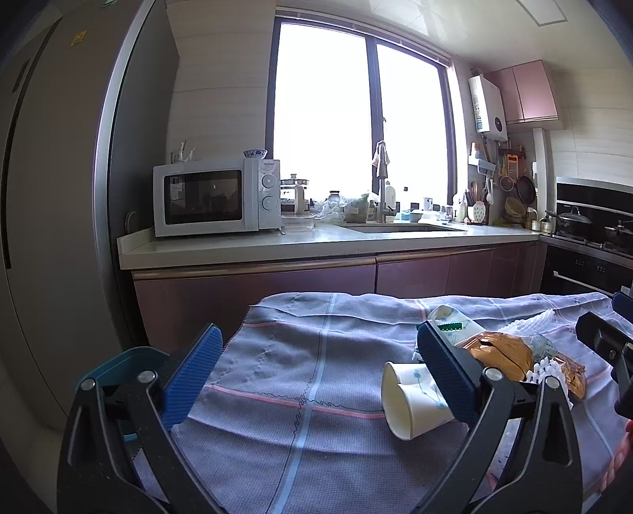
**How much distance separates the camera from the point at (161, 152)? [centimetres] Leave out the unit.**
85

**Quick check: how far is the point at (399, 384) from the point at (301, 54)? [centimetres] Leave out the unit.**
168

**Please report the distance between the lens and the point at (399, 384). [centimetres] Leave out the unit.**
18

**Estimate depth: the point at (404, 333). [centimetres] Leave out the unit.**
34

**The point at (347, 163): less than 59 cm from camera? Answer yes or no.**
no

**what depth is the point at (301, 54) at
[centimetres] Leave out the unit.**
113

